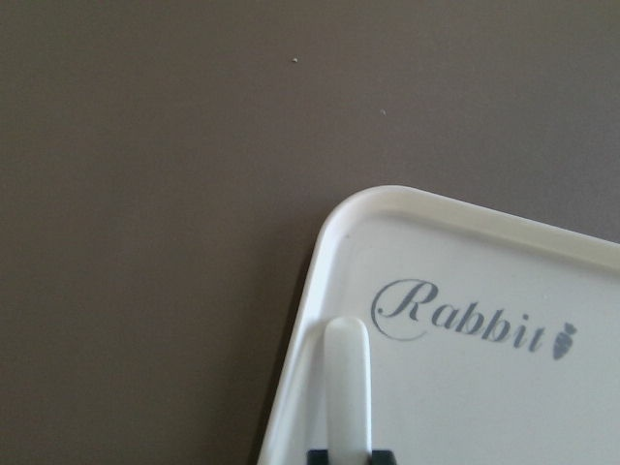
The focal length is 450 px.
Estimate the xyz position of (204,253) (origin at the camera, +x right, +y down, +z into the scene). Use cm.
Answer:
(-4.5, 0.9, 19.0)

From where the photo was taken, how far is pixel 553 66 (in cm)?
24.2

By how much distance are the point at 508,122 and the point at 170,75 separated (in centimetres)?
17.0

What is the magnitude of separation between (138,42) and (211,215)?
100mm

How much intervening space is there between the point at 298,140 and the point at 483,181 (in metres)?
0.090

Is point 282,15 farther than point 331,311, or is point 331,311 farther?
point 282,15

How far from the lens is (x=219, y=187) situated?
0.201 meters

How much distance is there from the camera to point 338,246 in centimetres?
19.0

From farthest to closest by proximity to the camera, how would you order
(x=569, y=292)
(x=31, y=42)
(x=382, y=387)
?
(x=31, y=42) → (x=569, y=292) → (x=382, y=387)

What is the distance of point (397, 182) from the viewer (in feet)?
0.688

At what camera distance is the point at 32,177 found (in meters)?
0.194

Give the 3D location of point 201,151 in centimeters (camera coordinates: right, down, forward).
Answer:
(-5.0, -3.6, 20.6)

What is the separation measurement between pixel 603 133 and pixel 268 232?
0.591 feet

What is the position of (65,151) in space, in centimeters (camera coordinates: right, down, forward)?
(-11.0, -3.5, 19.9)

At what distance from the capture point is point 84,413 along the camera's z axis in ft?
0.544

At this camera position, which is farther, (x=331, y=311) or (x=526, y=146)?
(x=526, y=146)

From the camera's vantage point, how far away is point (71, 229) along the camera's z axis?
0.188 metres

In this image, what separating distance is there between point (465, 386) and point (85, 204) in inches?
6.90

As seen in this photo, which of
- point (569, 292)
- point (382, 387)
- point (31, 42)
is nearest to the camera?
point (382, 387)

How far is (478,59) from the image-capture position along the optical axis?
239 millimetres

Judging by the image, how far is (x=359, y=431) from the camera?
15.6 centimetres

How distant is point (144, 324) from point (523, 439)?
156mm
